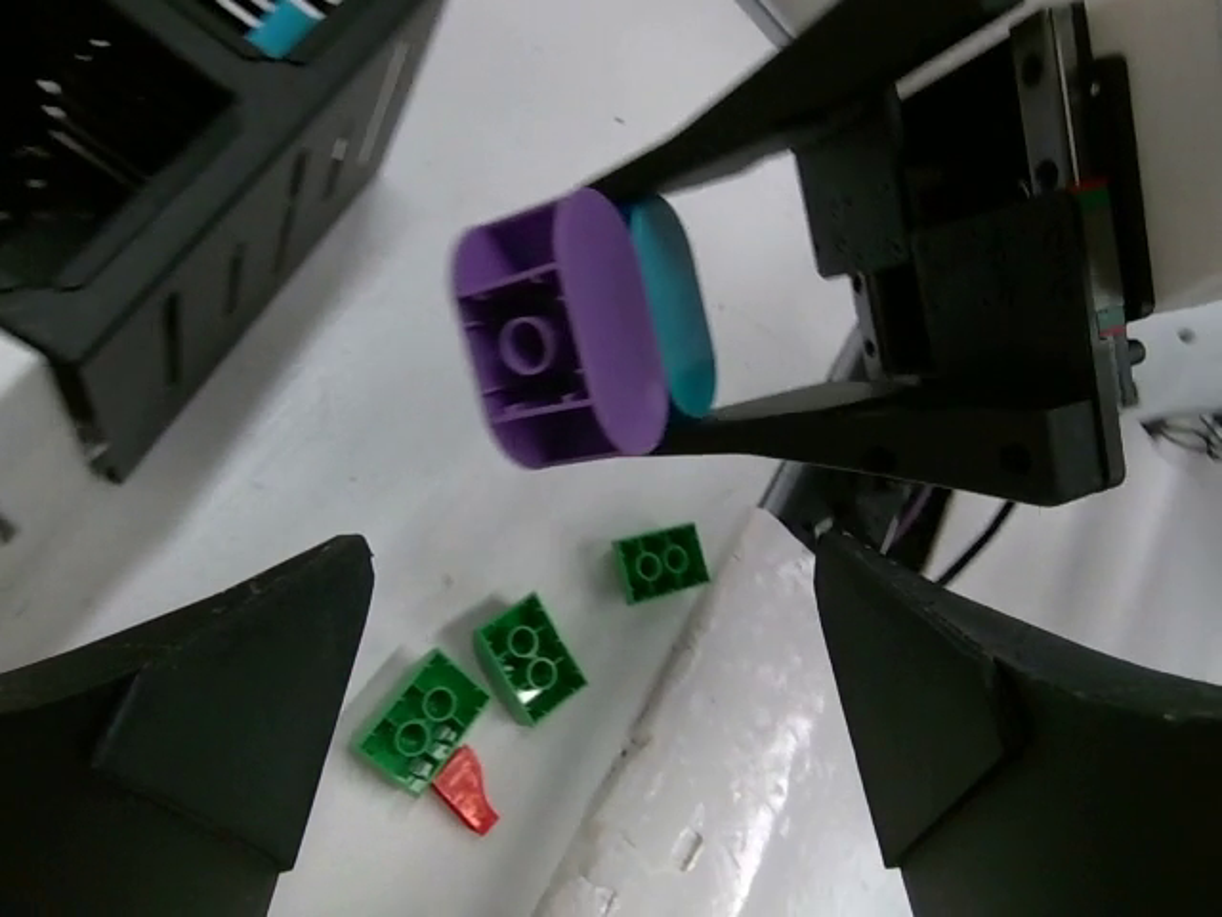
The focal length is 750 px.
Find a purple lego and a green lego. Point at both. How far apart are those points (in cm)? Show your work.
Purple lego: pixel (548, 285), depth ≈ 16.7 cm
Green lego: pixel (659, 562), depth ≈ 35.9 cm
Gap across the image ≈ 9.3 cm
Depth gap = 35.9 - 16.7 = 19.2 cm
Straight-line distance = √(gap across the image² + depth gap²) = √(9.3² + 19.2²) = 21.3 cm
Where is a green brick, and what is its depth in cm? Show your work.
Location: (422, 725)
Edge pixels: (392, 697), (457, 748)
Size in the image = √((457 - 392)² + (748 - 697)²) = 83 px
True size ≈ 3.3 cm
Distance from the camera = focal length · true size / size in the image = 750 · 3.3 / 83 = 29.8 cm
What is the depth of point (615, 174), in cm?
19.2
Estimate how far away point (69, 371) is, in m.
0.173
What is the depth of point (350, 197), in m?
0.335
